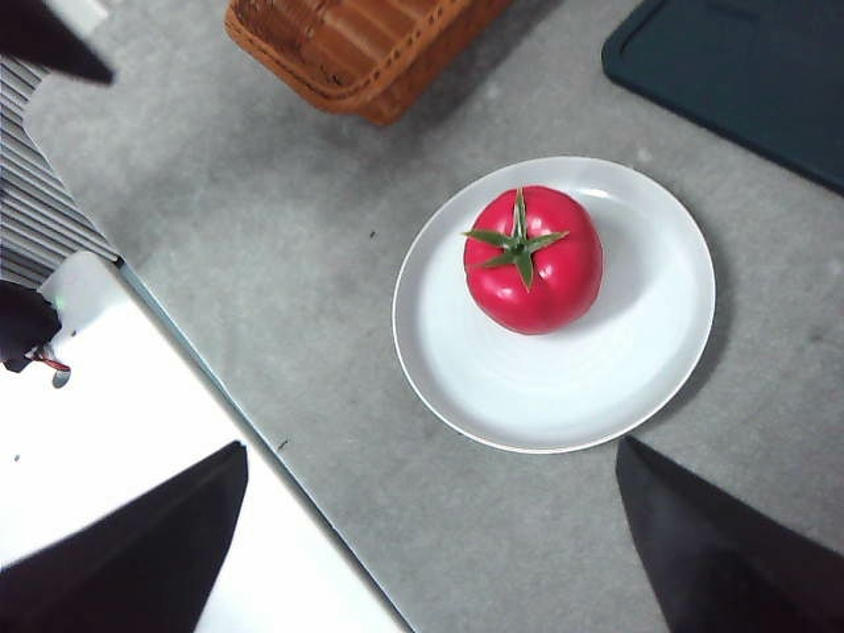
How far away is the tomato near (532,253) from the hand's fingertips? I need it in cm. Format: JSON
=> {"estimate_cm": 19.7}
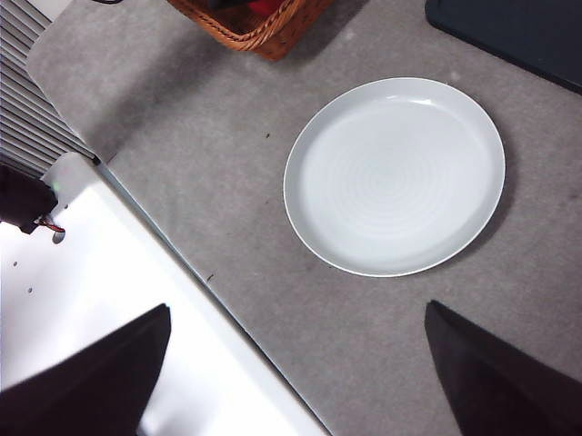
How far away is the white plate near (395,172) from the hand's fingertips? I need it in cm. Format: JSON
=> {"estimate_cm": 26.4}
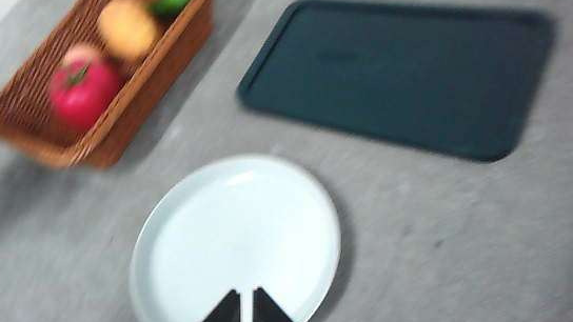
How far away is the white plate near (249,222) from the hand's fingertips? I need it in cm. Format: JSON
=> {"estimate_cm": 29.8}
